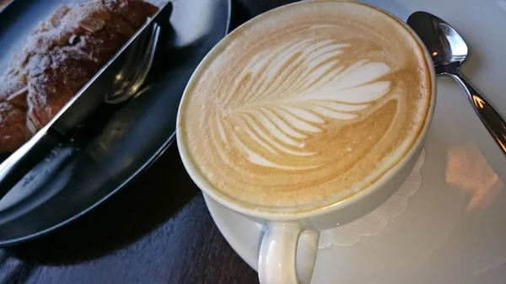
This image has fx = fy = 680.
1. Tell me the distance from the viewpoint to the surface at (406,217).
Roughly 311 mm.
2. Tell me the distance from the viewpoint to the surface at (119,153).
Roughly 400 mm.
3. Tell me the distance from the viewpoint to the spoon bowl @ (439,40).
Roughly 364 mm.
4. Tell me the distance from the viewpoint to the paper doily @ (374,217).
Roughly 315 mm.
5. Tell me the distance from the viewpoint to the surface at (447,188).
Roughly 312 mm.
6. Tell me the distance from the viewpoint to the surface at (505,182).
Roughly 303 mm.
